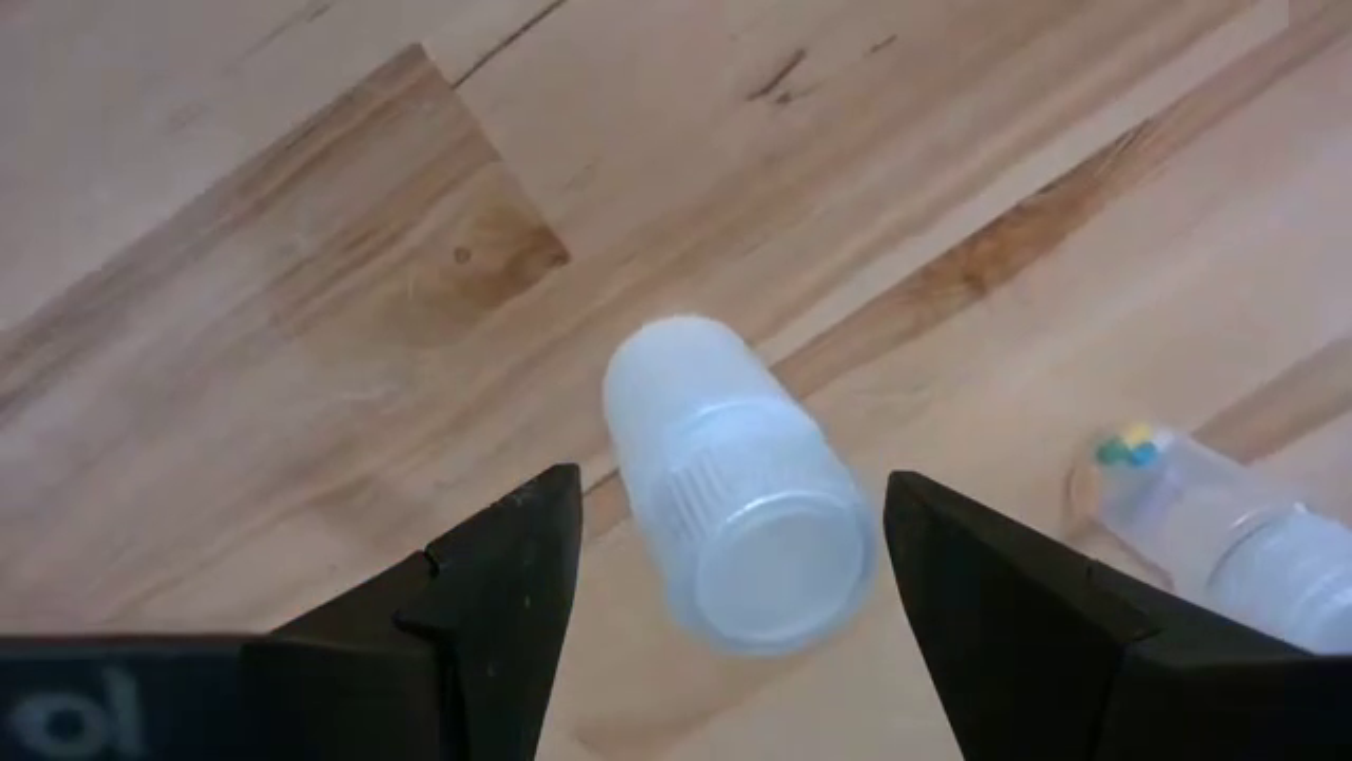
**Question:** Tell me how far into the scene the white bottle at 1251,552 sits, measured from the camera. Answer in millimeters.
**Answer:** roughly 149 millimeters

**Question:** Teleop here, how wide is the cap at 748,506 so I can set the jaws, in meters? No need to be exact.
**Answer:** roughly 0.03 meters

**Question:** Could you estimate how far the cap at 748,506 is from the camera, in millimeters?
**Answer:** roughly 90 millimeters

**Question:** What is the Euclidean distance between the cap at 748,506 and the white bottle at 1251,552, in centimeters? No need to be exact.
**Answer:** roughly 13 centimeters

